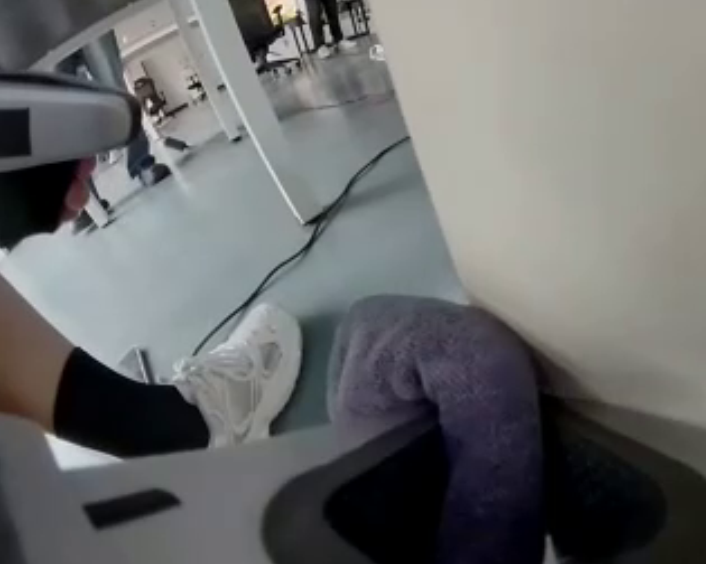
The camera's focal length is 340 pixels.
Q1. camera to the surface at <339, 155> distance pls
(Unit: meters) Roughly is fine.
A1. 0.98m

Q2. Camera distance of the surface at <577, 444> in meters? Roughly is fine.
A2. 0.06m

Q3. The surface at <254, 280> is how far from the camera in meters? Roughly is fine.
A3. 0.68m

Q4. What's the 3D distance the surface at <373, 157> to the surface at <361, 294> in meters? Roughly is fine.
A4. 0.49m

Q5. Identify the one closer to the camera: the surface at <310, 417> or the surface at <361, 294>.
A5. the surface at <310, 417>

Q6. Estimate the distance between the camera and the surface at <373, 157>. (Unit: meters) Roughly is fine.
A6. 0.89m

Q7. Measure the surface at <577, 444> to the surface at <310, 417>, straight line. (Unit: meters) Roughly is fine.
A7. 0.40m

